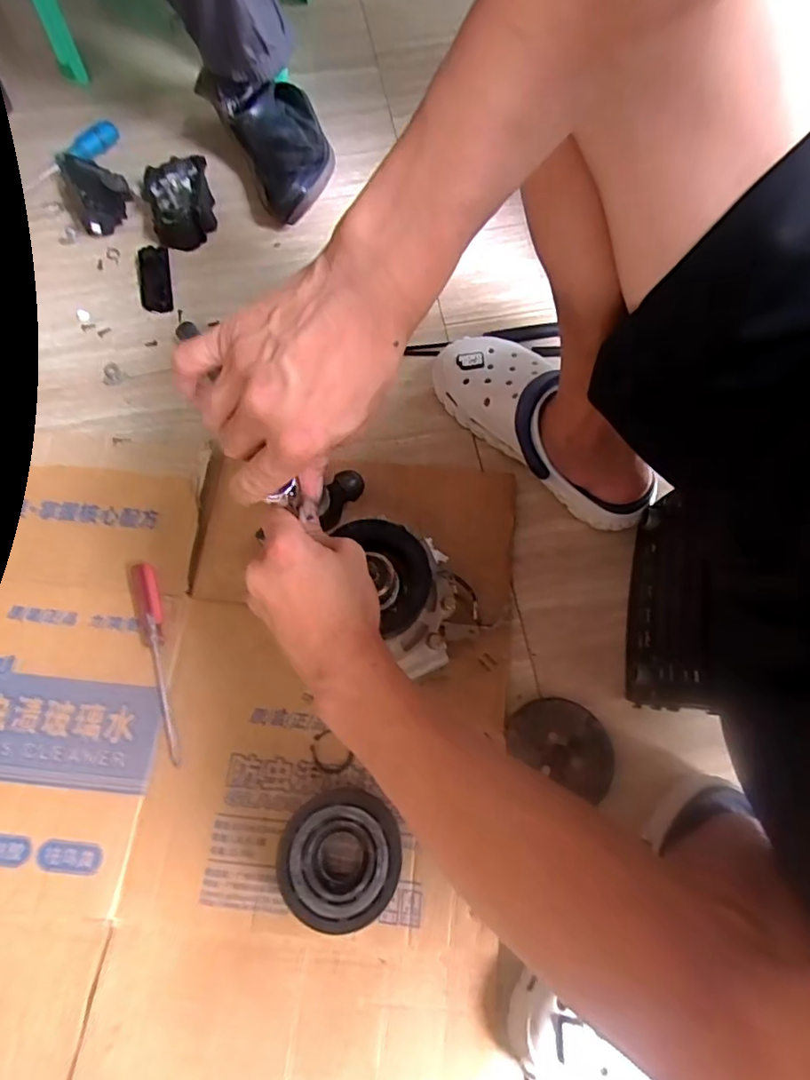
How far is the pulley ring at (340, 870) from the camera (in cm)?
46.9
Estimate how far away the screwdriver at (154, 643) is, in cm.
52.3
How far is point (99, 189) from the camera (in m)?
0.717
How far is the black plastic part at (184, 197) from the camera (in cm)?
73.0
